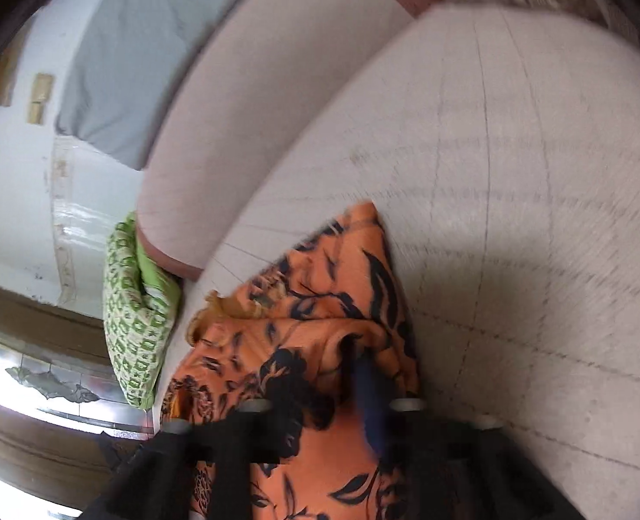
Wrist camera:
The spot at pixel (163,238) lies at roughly 18.3 inches from the camera.
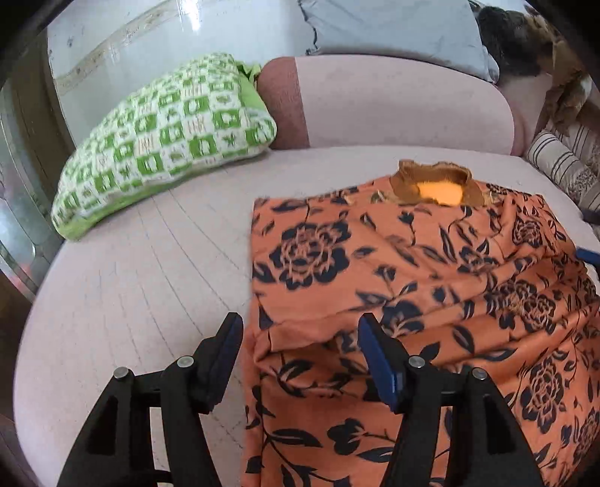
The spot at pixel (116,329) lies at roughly 7.3 inches from the camera.
